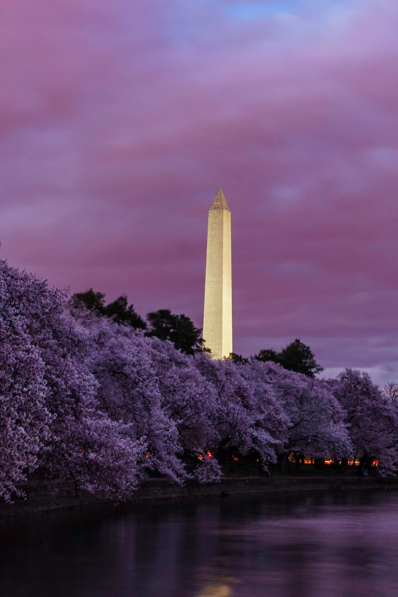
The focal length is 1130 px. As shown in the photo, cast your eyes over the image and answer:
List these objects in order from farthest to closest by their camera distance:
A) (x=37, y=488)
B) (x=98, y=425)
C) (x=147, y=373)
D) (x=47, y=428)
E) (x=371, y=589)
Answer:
(x=147, y=373), (x=37, y=488), (x=98, y=425), (x=47, y=428), (x=371, y=589)

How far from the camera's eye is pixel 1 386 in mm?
34959

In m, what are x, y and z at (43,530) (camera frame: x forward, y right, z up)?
(48.43, -6.72, -9.99)

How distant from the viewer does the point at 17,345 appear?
38138 mm

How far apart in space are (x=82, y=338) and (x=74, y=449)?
7.52 m

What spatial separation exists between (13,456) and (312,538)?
21103 mm

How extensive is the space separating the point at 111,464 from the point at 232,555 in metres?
10.2

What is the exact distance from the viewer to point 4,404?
101 feet

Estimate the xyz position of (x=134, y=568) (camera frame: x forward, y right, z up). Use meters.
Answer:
(34.68, -2.01, -8.37)

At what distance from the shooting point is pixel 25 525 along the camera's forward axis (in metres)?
49.9

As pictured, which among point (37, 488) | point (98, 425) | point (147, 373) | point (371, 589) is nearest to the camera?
point (371, 589)

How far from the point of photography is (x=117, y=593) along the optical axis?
28372 millimetres

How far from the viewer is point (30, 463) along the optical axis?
3621 cm

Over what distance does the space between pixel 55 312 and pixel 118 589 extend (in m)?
21.6

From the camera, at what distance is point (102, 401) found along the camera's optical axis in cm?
6525

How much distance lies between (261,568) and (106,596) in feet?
29.3

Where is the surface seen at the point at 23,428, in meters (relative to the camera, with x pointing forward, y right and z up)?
(31.93, -4.97, -3.67)

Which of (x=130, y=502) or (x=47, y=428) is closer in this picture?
(x=47, y=428)

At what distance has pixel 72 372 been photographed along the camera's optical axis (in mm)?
48132

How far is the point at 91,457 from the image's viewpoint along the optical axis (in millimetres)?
47771

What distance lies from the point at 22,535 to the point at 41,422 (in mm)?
11730

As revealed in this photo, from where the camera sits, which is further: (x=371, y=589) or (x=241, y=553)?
(x=241, y=553)

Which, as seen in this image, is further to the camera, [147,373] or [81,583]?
[147,373]
